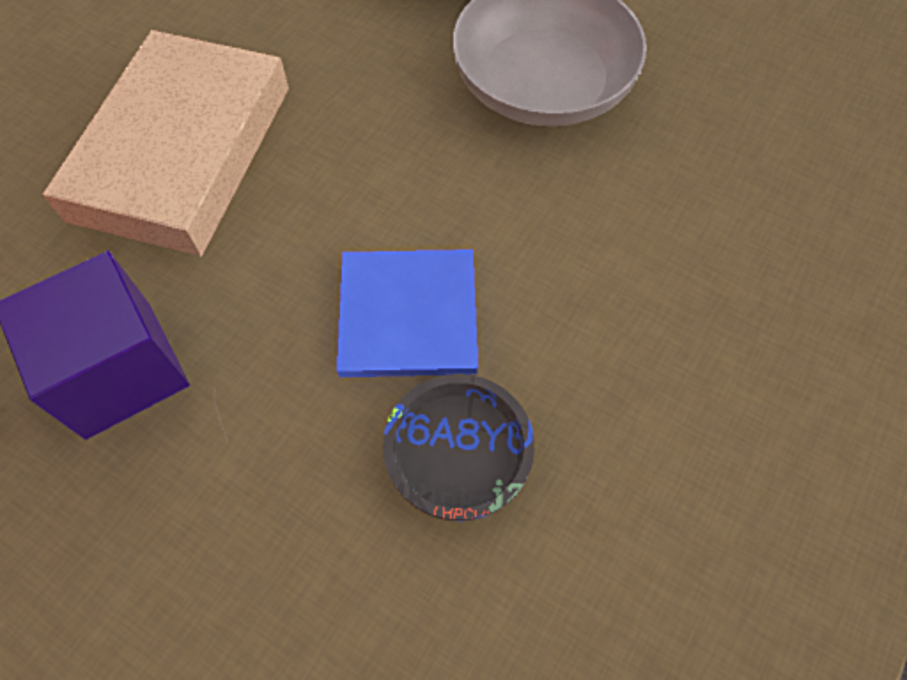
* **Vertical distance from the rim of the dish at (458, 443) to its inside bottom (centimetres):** 0.9 cm
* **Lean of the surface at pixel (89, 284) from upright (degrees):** 90 degrees
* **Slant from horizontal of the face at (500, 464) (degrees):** 0 degrees
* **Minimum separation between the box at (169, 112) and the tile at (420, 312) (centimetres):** 6.4 cm
